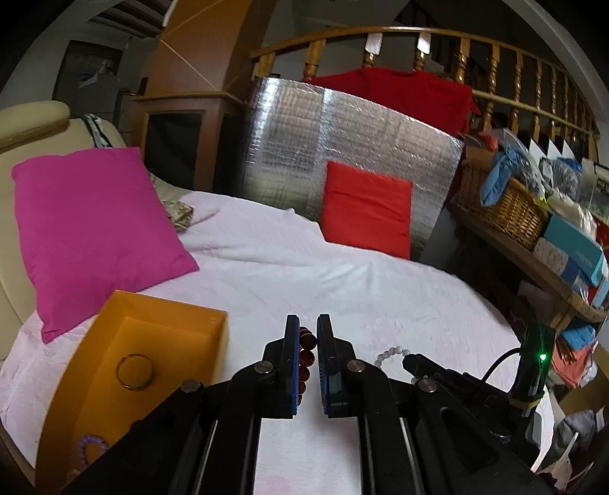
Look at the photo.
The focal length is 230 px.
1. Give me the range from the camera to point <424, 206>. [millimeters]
1033 millimeters
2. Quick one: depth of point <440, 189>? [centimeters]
98.1 centimeters
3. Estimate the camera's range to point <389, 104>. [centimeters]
82.0 centimeters
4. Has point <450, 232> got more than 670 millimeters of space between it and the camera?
Yep
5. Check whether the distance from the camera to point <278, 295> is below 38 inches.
Yep
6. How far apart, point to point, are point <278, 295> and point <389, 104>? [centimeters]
94.5 centimeters
